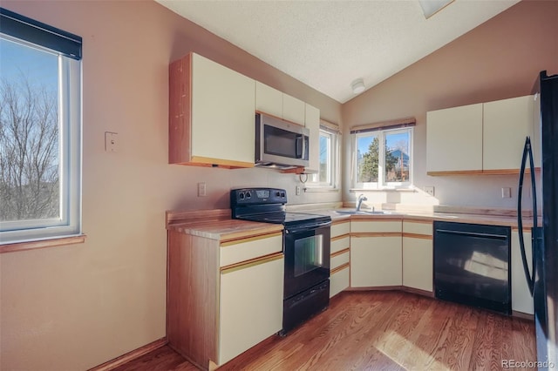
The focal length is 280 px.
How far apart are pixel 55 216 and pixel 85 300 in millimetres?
510

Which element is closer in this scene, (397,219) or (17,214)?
(17,214)

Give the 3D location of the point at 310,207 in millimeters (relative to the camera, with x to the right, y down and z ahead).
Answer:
(384, 268, 3414)

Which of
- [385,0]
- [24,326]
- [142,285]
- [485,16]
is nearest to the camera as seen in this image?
[24,326]

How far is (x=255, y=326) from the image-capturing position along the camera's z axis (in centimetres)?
187

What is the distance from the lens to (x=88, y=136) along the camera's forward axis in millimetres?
1648

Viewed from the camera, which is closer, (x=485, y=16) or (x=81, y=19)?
(x=81, y=19)

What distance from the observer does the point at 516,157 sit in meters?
2.60

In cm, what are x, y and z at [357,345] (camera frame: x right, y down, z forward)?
(55, 114, 201)

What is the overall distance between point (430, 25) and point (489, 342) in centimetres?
284

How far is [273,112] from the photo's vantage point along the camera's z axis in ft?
7.97

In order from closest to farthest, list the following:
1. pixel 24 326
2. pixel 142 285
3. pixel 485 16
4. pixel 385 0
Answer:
pixel 24 326
pixel 142 285
pixel 385 0
pixel 485 16

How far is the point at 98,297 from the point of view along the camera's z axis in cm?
169

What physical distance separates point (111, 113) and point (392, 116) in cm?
313

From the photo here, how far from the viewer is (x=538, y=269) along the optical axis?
5.39 feet

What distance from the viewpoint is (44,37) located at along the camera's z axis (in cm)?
147

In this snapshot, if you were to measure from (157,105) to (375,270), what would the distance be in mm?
2595

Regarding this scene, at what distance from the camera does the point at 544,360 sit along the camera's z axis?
4.93 ft

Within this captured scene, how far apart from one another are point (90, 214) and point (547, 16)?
13.8 ft

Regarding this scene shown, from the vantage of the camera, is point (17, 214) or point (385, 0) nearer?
point (17, 214)

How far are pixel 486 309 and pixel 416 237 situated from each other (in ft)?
2.71

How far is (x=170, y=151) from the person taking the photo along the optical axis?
79.2 inches

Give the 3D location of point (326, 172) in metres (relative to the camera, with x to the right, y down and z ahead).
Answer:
(0.65, -0.17, 3.89)
